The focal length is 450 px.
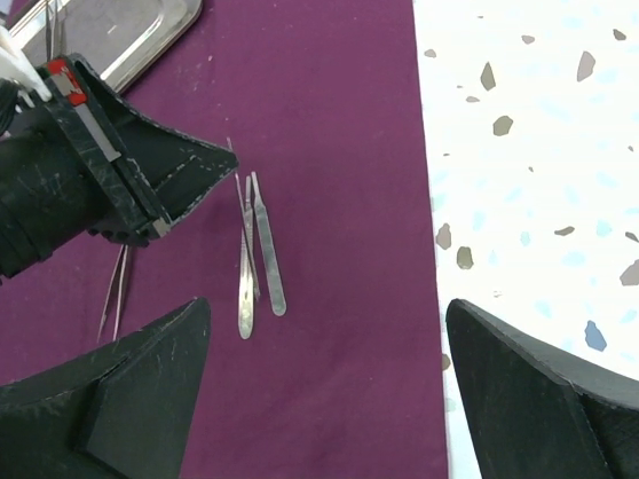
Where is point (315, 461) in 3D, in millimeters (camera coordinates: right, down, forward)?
(-3, 162, 321)

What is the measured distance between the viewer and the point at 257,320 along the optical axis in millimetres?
357

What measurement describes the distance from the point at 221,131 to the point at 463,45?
21.9 centimetres

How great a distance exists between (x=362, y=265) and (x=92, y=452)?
0.283 meters

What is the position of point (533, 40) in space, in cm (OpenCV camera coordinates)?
(17.3, -16.1, 36.4)

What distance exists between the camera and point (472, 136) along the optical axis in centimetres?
35.6

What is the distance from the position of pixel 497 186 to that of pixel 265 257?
0.190 metres

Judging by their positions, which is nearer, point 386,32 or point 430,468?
point 430,468

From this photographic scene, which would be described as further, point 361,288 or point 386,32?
point 386,32

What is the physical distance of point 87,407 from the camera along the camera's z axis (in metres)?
0.075

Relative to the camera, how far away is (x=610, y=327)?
299 mm

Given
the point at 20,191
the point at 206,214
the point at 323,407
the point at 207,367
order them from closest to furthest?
the point at 20,191, the point at 323,407, the point at 207,367, the point at 206,214

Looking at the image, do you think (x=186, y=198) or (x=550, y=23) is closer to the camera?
(x=186, y=198)

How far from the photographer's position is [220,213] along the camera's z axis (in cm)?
38.6

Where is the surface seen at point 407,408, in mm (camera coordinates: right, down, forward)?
(63, 121, 316)

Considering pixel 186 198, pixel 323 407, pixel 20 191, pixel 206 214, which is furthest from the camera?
pixel 206 214

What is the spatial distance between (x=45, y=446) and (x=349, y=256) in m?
0.296

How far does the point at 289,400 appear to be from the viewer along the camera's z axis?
33.6 centimetres

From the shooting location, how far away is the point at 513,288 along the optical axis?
0.321 meters

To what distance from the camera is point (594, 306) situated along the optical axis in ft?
1.001

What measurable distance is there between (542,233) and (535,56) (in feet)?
0.481

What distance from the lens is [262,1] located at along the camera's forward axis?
0.430 metres

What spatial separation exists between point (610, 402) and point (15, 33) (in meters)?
0.611
